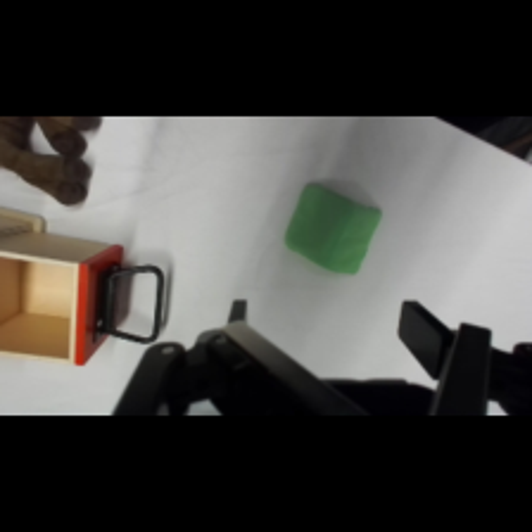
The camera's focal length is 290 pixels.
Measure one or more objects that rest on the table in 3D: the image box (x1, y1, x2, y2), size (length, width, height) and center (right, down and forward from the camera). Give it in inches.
1. green cloth: [285, 185, 382, 273]; [3.8, 3.1, 1.8]; [3.0, -1.6, 13.0] in

